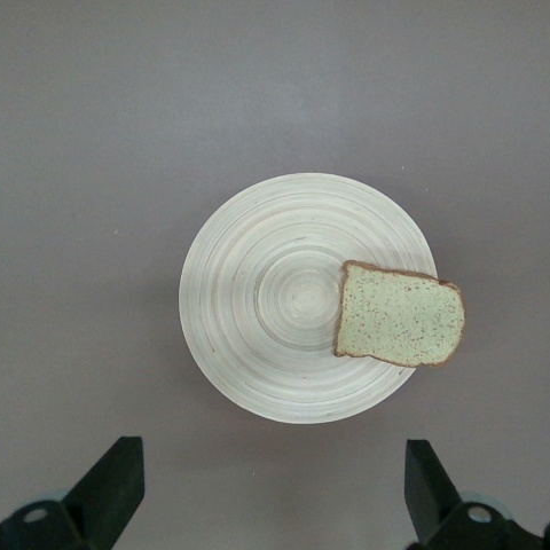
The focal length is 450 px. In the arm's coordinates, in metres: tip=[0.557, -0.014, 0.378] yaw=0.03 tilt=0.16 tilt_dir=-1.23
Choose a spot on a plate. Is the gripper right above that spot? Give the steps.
Plate: pixel (261, 272)
Going straight down, the gripper lands at: (280, 259)
Offset right in the image: about -0.022 m
Offset up in the image: about -0.014 m
Image right, in the arm's axes = (cos(yaw), sin(yaw)) = (cos(0.03), sin(0.03)) = (1.000, 0.030)
Image up, in the arm's axes = (-sin(yaw), cos(yaw)) = (-0.030, 1.000)
Move = offset right * image right + offset up * image up = -0.022 * (1.000, 0.030) + (-0.014) * (-0.030, 1.000) = (-0.022, -0.015) m
Goal = tip + move = (0.557, -0.014) + (-0.022, -0.015) = (0.535, -0.029) m
Length of the move = sqrt((-0.022)^2 + (-0.015)^2) = 0.027 m
Lined up (within 0.02 m)? 0.027 >= 0.02, so no
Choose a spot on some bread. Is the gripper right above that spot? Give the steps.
Bread: pixel (401, 317)
Going straight down, the gripper lands at: (280, 259)
Offset right in the image: about 0.136 m
Offset up in the image: about -0.064 m
Image right, in the arm's axes = (cos(yaw), sin(yaw)) = (cos(0.03), sin(0.03)) = (1.000, 0.030)
Image up, in the arm's axes = (-sin(yaw), cos(yaw)) = (-0.030, 1.000)
Move = offset right * image right + offset up * image up = 0.136 * (1.000, 0.030) + (-0.064) * (-0.030, 1.000) = (0.138, -0.060) m
Goal = tip + move = (0.557, -0.014) + (0.138, -0.060) = (0.695, -0.074) m
Length of the move = sqrt(0.138^2 + (-0.060)^2) = 0.150 m
Lined up (within 0.02 m)? 0.150 >= 0.02, so no
